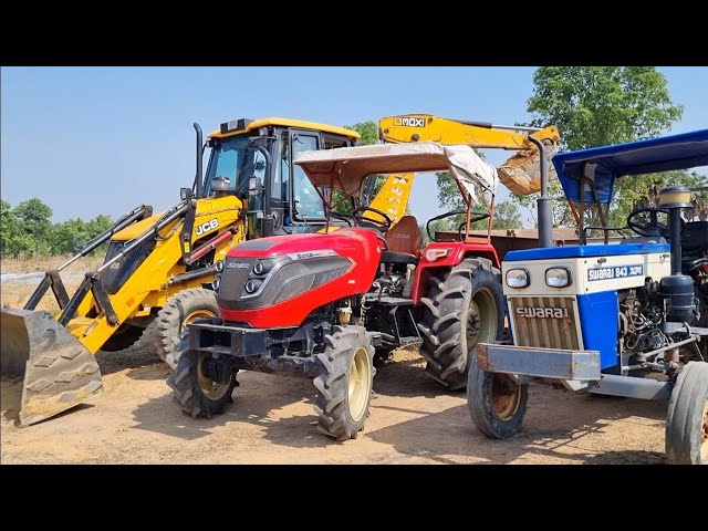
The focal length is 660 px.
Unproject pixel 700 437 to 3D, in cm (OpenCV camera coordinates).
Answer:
(214, 106, 405)

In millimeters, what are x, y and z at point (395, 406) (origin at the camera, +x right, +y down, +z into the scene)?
(389, 1324, 6164)

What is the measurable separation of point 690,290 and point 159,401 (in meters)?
4.86

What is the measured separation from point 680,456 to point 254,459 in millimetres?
2783

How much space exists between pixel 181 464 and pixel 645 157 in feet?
15.2

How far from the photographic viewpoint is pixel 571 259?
14.1ft

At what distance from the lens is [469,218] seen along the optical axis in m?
6.61

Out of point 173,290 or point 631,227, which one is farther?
point 173,290

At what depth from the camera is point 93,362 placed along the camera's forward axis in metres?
6.06

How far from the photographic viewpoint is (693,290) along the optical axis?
496cm

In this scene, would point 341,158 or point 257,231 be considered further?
point 257,231

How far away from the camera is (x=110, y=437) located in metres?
5.33

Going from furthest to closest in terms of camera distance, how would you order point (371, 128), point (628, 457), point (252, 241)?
point (371, 128)
point (252, 241)
point (628, 457)

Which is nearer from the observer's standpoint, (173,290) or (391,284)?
(391,284)

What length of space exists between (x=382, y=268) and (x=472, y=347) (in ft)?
4.04

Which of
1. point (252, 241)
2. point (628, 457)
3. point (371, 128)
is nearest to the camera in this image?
point (628, 457)

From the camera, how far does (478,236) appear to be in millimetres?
8750

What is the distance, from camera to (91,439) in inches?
207

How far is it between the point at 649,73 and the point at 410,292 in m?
10.1

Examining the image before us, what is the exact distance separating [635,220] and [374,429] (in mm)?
3280

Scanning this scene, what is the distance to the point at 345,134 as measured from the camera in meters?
8.89

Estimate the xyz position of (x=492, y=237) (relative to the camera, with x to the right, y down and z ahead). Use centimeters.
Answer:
(208, -42, 983)

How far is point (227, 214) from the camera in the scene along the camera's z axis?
8188 mm
